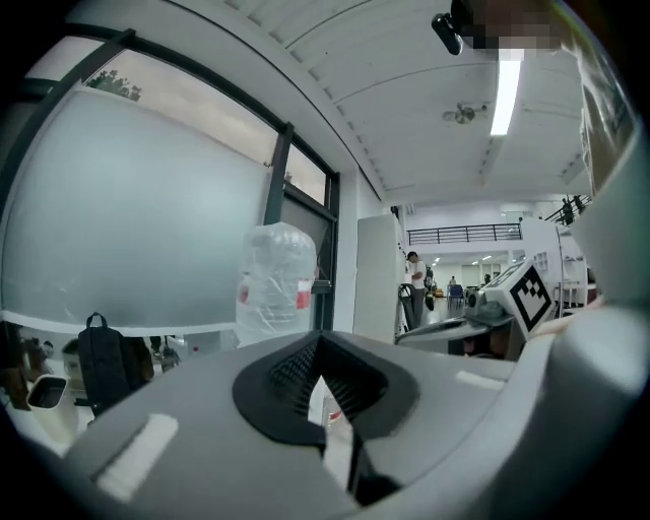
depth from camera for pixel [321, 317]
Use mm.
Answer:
~1795 mm.
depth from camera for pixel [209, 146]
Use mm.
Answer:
~741 mm.
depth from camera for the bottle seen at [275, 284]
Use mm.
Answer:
~423 mm.
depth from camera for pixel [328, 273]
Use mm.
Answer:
~1793 mm.
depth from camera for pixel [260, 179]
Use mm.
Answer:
~1079 mm.
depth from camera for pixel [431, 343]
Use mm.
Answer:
~131 mm.
